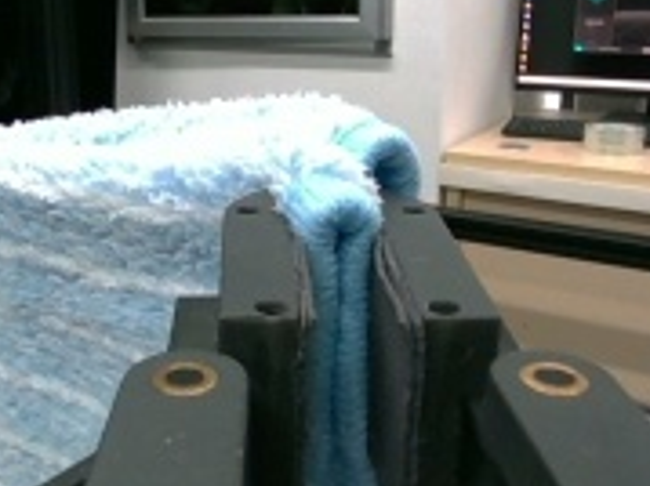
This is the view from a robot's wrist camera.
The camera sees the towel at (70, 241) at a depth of 5.0 inches.
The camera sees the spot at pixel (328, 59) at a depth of 59.9 inches.
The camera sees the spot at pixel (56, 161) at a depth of 5.1 inches.
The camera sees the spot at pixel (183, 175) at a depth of 4.3 inches.
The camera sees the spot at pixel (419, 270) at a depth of 3.4 inches.
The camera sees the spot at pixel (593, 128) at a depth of 57.9 inches.
